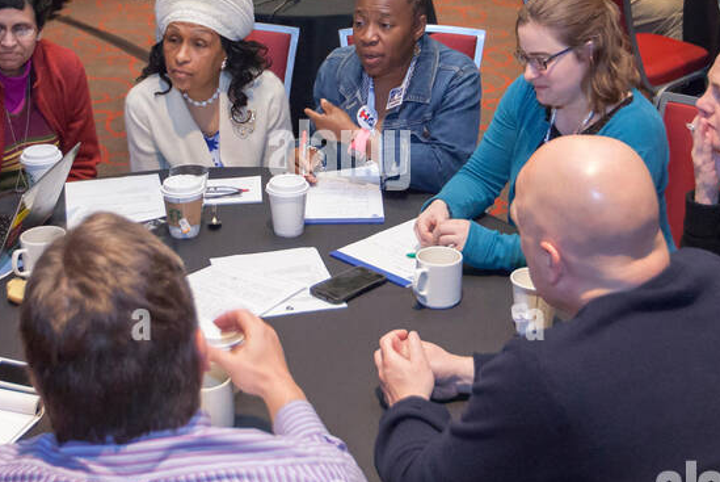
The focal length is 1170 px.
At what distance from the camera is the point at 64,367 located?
1.36 meters

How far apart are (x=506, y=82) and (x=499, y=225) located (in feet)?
13.3

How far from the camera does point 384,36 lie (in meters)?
3.33

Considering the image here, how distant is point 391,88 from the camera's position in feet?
11.3

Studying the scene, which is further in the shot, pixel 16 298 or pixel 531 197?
pixel 16 298

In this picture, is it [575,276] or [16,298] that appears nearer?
[575,276]

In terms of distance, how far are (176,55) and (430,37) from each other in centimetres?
78

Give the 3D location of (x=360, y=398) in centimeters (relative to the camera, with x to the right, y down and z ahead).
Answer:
(0, 26, 196)

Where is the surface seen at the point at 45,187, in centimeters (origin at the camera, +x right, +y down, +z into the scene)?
(-69, -12, 253)

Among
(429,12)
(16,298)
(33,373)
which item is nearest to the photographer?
(33,373)

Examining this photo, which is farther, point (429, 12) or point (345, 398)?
point (429, 12)

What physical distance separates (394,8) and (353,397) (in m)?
1.63

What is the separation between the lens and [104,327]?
1365 mm

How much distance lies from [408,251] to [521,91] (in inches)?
27.9

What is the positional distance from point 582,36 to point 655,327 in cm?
135

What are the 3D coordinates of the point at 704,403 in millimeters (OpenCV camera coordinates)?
(441, 208, 1508)

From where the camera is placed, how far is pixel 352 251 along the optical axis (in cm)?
252

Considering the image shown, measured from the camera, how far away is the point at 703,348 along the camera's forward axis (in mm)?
1538

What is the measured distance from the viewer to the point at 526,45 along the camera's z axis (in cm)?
278

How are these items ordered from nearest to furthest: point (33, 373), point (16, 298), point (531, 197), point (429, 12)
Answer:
point (33, 373) < point (531, 197) < point (16, 298) < point (429, 12)

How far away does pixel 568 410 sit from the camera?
1.49m

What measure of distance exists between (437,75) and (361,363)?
147 cm

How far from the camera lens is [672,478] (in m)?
1.48
